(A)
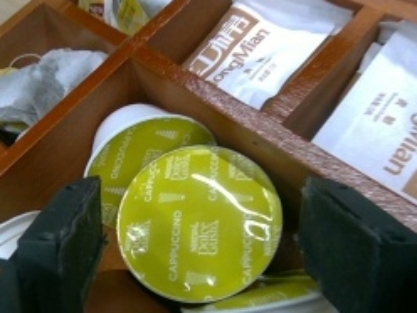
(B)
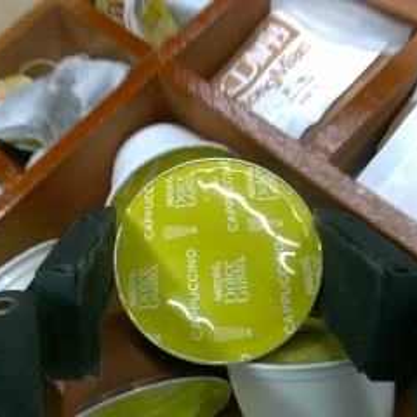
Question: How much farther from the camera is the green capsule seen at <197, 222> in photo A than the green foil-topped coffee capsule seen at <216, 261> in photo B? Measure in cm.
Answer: 2.8 cm

